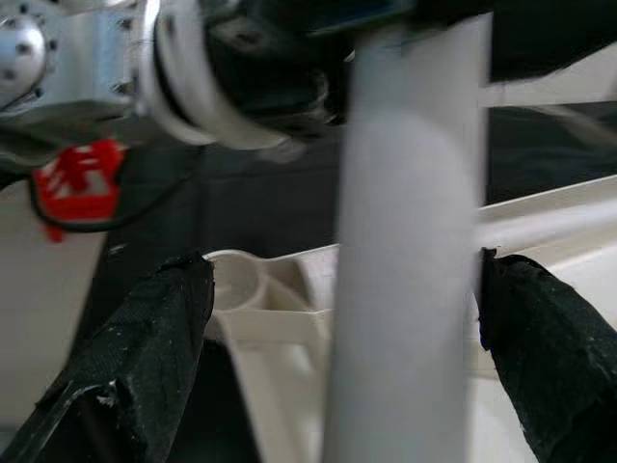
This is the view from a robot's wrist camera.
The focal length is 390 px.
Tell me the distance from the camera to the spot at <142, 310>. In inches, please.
3 inches.
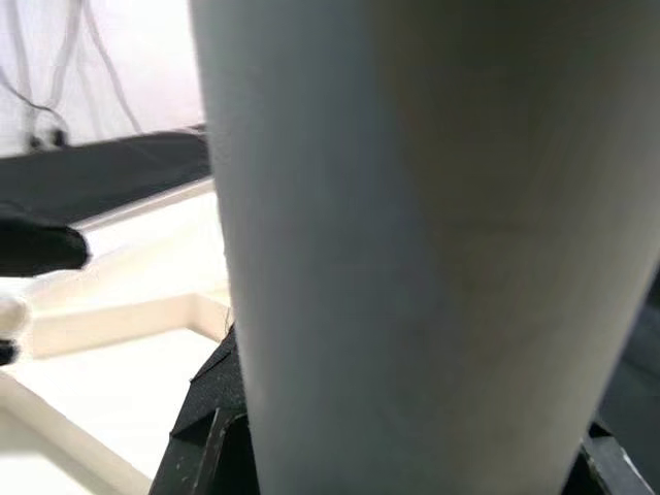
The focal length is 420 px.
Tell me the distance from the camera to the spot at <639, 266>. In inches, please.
2 inches.
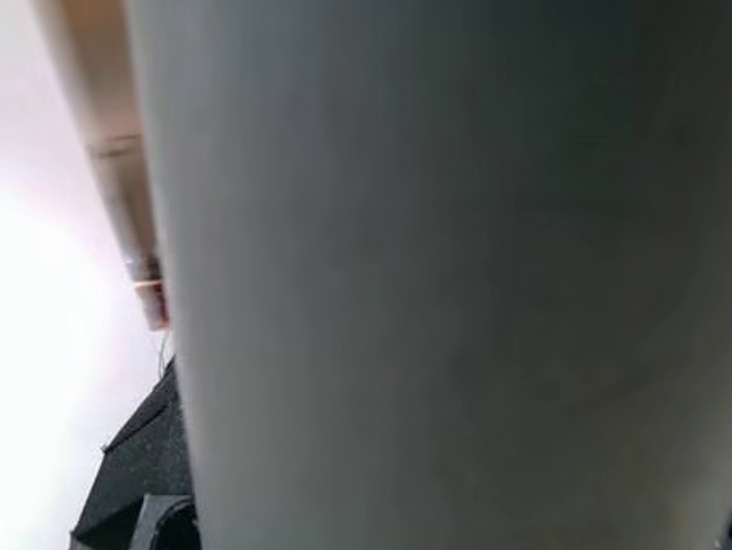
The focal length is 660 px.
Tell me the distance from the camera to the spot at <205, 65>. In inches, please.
2 inches.
